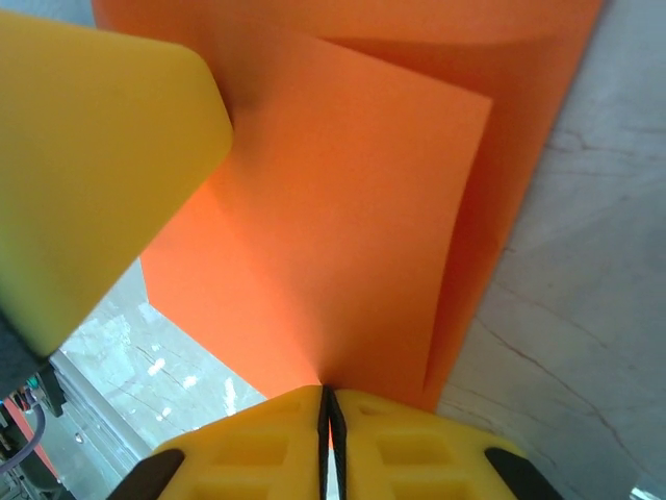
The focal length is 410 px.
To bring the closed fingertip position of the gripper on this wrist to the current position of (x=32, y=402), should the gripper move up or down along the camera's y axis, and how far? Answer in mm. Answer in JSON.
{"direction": "down", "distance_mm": 98}

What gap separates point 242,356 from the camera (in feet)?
0.366

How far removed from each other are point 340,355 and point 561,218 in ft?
0.169

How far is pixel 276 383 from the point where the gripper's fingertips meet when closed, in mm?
20

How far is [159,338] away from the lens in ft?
0.475

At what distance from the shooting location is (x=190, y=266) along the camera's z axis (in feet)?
0.359

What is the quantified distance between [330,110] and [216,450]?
55 millimetres

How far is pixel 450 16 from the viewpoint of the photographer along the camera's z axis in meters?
0.046

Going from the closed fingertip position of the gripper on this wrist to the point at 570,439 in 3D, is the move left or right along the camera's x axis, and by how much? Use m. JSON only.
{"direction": "right", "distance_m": 0.034}

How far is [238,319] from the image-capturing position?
0.105 m

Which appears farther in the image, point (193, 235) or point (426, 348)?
point (193, 235)

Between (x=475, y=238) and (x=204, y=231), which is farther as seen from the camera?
(x=204, y=231)

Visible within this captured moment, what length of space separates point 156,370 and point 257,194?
0.378ft

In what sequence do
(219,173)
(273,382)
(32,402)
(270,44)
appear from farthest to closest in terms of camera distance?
(32,402)
(273,382)
(219,173)
(270,44)

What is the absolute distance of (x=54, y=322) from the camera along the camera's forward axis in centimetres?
4.1

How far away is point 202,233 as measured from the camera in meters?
0.099

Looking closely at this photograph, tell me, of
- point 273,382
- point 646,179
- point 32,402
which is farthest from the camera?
point 32,402

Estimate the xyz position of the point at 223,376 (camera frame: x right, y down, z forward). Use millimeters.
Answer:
(-32, 38, 125)

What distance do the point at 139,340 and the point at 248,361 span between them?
0.072m

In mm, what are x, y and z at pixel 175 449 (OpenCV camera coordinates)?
(-24, 31, 63)

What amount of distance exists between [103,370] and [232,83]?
0.661 feet

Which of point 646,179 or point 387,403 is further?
point 387,403

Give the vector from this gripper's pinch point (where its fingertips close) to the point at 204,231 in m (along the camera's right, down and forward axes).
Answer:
(-0.031, -0.040, 0.005)

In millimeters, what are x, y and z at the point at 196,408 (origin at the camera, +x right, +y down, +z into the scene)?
(-49, 59, 152)

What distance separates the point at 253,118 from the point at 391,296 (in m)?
0.039

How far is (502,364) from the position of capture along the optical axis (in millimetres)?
61

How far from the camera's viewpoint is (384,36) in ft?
0.170
